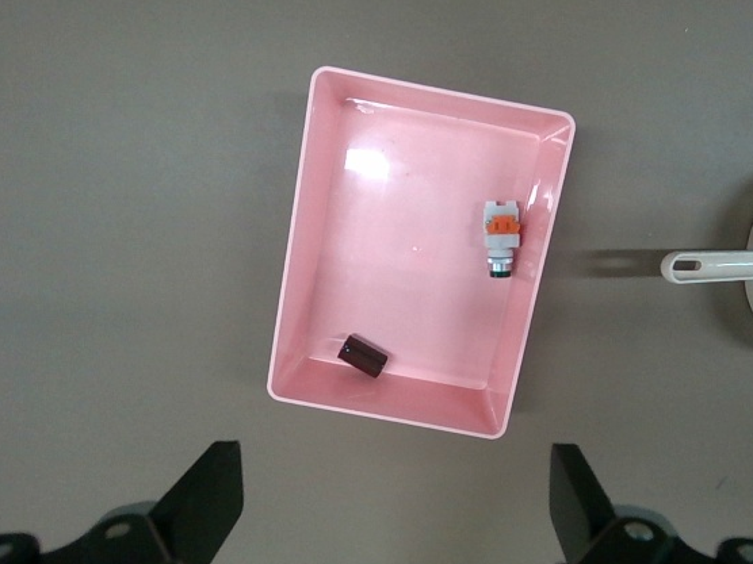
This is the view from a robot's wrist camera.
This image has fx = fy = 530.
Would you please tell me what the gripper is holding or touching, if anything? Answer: The gripper doesn't appear to be holding or touching anything.
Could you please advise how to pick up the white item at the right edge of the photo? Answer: Grip it by its handle.
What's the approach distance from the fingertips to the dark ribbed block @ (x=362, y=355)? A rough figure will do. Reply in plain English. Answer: Along where the gripper points, the separation between its tips and the dark ribbed block @ (x=362, y=355) is 17 inches.
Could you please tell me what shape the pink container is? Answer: The pink container is rectangular with rounded corners.
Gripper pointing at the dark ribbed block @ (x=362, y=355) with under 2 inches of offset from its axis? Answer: No.
